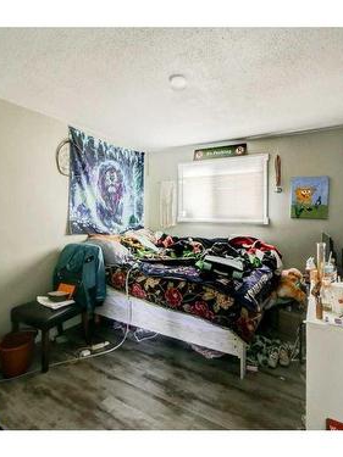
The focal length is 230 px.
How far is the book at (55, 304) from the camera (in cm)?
215.4
